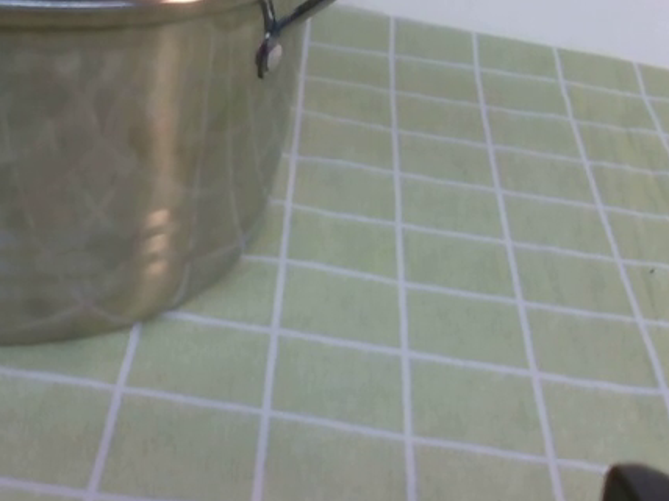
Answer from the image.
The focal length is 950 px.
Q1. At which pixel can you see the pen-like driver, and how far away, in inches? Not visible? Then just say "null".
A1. null

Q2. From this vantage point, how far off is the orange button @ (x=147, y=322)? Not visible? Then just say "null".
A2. null

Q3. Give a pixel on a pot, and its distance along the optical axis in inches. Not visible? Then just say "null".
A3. (x=30, y=167), 11.0 inches

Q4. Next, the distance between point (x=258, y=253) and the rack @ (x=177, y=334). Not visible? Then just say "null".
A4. null

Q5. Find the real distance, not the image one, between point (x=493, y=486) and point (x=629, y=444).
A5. 2.4 inches

